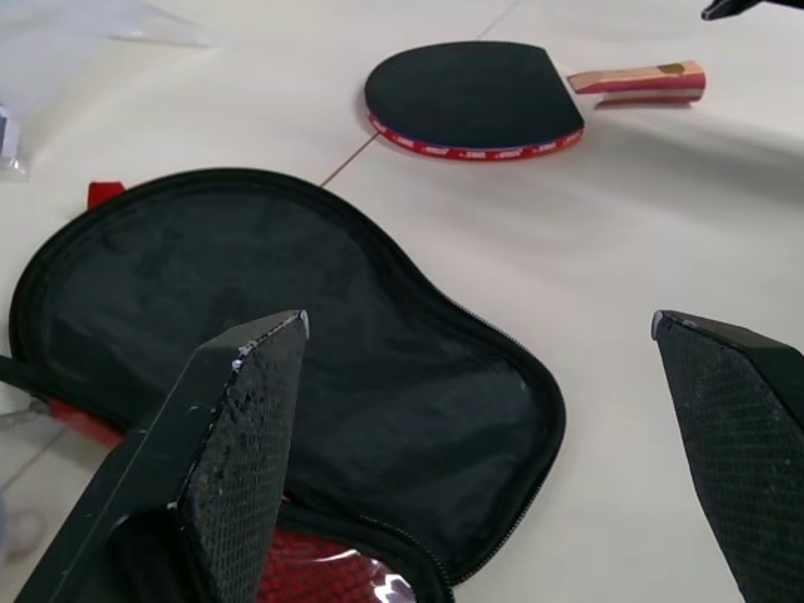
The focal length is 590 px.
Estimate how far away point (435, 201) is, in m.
0.354
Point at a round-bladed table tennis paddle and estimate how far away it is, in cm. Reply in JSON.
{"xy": [465, 99], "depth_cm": 41.8}
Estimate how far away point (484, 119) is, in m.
0.400
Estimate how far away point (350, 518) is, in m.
0.217
